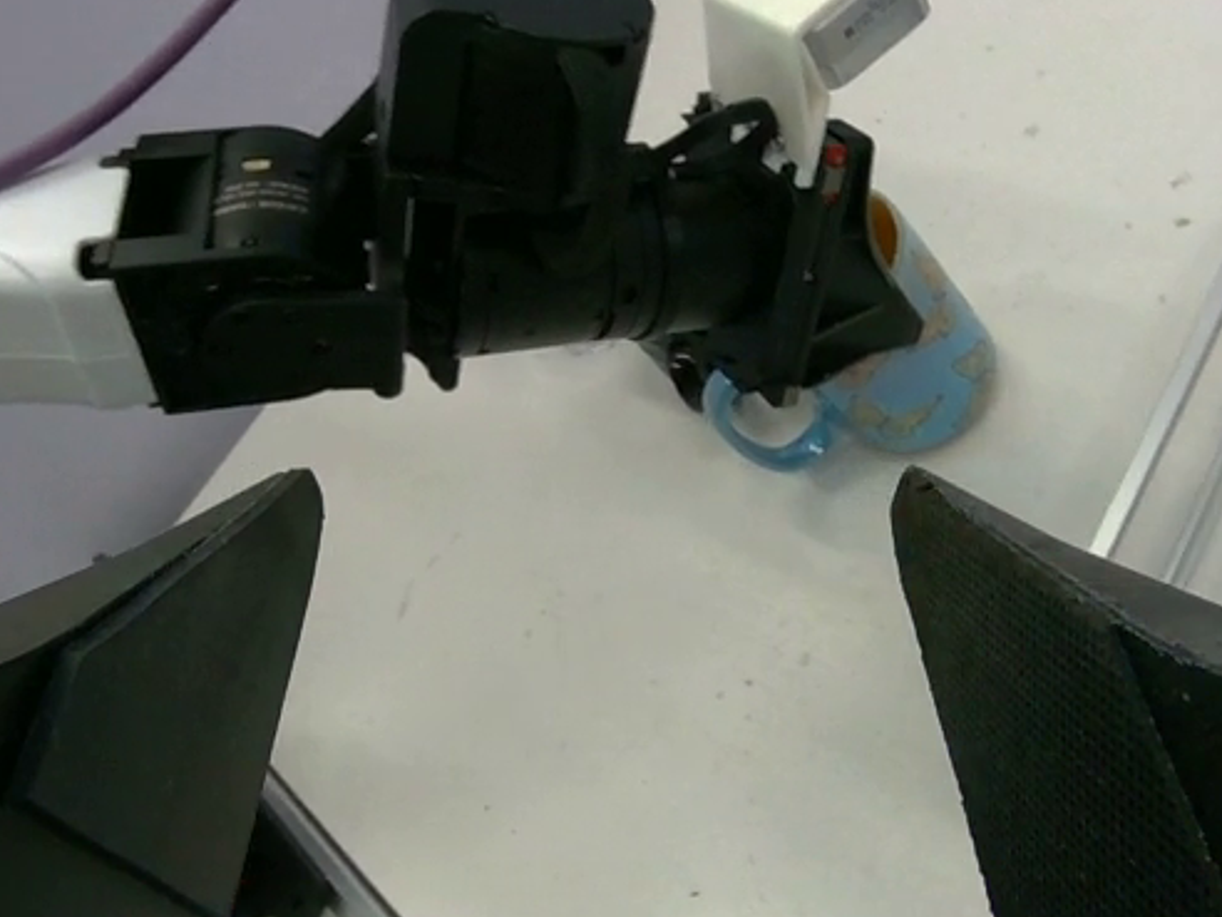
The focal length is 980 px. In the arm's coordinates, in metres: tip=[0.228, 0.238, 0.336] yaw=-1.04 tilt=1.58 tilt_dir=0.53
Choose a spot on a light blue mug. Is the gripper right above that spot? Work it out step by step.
Light blue mug: pixel (912, 398)
Spot straight below the gripper: (1019, 888)
Error right in the picture ≈ 0.012 m (measured in the arm's xy plane; from this camera angle, the point appears left of the landing spot)
Error up in the picture ≈ 0.187 m
Picture right, in the arm's axes = (cos(yaw), sin(yaw)) = (cos(-1.04), sin(-1.04)) = (0.506, -0.862)
Picture up, in the arm's axes = (-sin(yaw), cos(yaw)) = (0.862, 0.506)
Move = error right × picture right + error up × picture up = 0.012 × (0.506, -0.862) + 0.187 × (0.862, 0.506) = (0.167, 0.084) m
New position = tip + move = (0.228, 0.238) + (0.167, 0.084) = (0.395, 0.322) m
Length of the move = √(0.167² + 0.084²) = 0.187 m
Lined up (within 0.02 m)? 0.187 ≥ 0.02, so no
